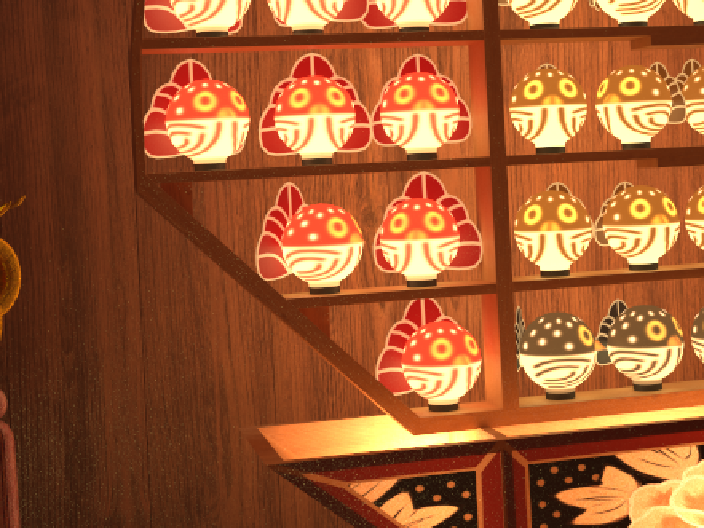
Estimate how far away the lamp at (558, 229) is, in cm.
253.0
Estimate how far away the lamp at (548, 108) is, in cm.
253.1
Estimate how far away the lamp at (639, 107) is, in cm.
258.2
